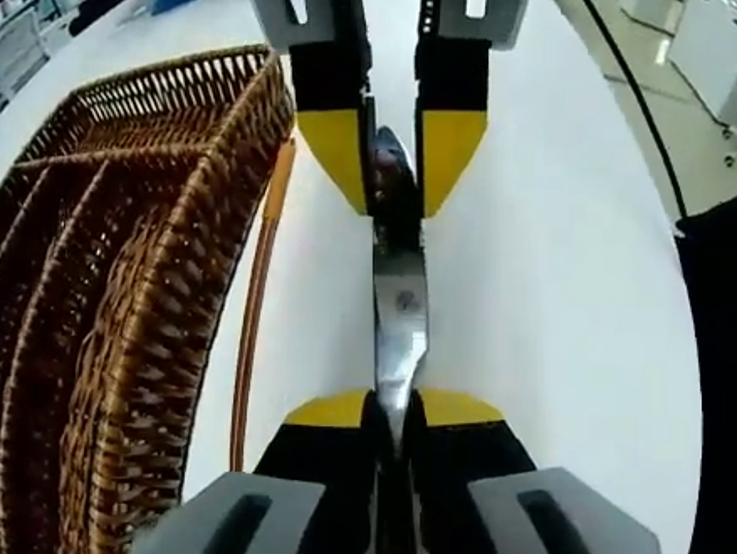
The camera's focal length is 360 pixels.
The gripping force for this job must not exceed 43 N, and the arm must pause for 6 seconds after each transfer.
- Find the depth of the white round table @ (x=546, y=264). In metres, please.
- 0.155 meters
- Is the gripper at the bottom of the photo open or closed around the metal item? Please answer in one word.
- Closed
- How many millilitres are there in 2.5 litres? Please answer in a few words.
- 2,500 millilitres
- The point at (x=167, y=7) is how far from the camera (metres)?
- 0.432 meters
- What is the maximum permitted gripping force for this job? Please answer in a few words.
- 43 N
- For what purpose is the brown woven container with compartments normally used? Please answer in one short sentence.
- It is normally used for storing and organising small items.
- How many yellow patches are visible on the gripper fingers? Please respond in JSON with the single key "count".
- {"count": 4}
